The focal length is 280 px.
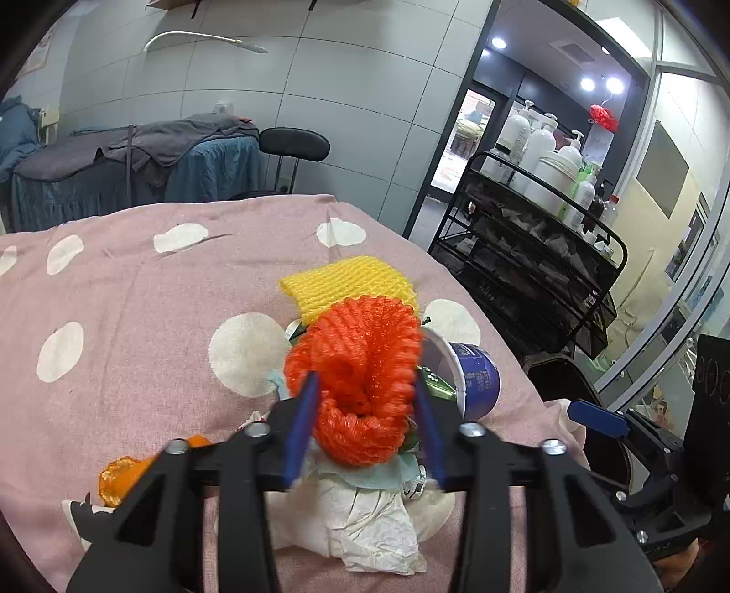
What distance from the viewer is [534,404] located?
0.208 meters

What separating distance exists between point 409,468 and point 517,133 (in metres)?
0.832

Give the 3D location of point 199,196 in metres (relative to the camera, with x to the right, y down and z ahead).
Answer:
(-0.518, -0.338, 0.708)

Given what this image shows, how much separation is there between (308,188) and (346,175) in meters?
0.191

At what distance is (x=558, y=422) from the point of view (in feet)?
0.628

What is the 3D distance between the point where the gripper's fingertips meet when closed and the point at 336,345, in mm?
29

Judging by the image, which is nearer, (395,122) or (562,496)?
(562,496)

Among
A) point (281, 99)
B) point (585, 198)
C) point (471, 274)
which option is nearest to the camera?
point (585, 198)

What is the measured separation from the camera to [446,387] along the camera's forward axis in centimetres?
14.7

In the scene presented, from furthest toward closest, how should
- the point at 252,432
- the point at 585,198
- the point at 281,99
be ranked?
the point at 281,99
the point at 585,198
the point at 252,432

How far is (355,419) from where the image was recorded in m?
0.101

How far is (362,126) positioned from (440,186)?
2612 mm

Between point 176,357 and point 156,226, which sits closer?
point 176,357

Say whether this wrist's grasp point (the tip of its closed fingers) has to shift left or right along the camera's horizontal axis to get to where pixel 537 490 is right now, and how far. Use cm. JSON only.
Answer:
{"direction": "right", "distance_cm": 4.9}

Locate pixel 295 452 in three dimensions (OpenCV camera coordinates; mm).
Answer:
(-21, 42, 72)

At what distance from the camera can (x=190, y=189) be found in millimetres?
665

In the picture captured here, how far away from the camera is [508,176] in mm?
676

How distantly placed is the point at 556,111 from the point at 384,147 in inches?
161.70

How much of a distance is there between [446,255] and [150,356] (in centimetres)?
77.7

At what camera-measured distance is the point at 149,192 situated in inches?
22.46

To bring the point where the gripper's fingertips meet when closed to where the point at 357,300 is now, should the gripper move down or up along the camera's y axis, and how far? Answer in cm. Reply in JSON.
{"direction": "up", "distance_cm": 3.8}

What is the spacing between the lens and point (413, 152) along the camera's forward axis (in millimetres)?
1096

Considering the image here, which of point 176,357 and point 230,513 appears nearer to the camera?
point 230,513

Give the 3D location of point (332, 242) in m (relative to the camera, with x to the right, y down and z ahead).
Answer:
(-0.039, -0.072, 0.315)

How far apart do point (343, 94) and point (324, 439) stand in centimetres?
128.9

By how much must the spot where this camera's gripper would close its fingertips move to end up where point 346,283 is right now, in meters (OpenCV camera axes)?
(-0.014, -0.051, 0.070)

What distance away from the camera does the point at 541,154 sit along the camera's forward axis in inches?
21.38
